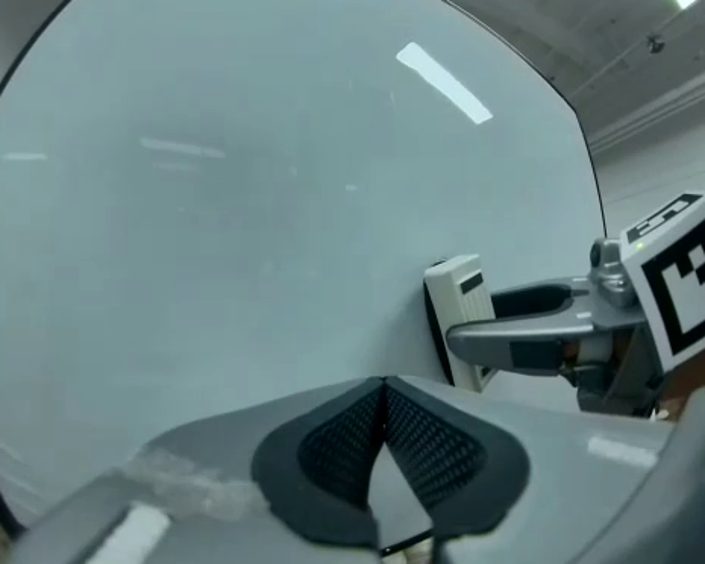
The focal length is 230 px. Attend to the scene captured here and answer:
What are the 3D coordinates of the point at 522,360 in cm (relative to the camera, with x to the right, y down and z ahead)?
(10.8, 5.4, 12.5)

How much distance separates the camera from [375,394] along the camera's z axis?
9.4 cm

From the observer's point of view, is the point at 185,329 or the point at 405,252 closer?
the point at 185,329

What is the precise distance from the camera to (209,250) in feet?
0.46

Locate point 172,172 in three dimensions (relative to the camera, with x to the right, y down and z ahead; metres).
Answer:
(-0.130, -0.074, 0.130)

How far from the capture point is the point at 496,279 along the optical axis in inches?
8.94

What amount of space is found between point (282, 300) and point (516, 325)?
0.519 ft

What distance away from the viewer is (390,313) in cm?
18.2

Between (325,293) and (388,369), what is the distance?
0.08 meters

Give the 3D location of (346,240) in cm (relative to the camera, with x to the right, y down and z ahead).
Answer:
(-0.5, -3.2, 17.5)

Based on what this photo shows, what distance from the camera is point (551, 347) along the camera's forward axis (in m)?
0.11

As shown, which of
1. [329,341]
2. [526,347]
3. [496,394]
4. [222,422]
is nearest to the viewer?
[222,422]

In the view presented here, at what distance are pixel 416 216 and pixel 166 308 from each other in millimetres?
207

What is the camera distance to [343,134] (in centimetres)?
17.6

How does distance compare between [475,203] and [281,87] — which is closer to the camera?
[281,87]

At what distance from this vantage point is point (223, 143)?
143 mm

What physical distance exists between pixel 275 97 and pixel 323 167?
79 millimetres

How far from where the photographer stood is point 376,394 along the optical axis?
0.309ft

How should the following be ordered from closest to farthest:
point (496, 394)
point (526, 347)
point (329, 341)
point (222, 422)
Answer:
1. point (222, 422)
2. point (526, 347)
3. point (329, 341)
4. point (496, 394)

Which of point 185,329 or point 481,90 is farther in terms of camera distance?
point 481,90

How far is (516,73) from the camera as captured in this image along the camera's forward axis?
0.30 metres

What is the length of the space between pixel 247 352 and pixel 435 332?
0.15 m

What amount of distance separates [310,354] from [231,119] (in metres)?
0.19
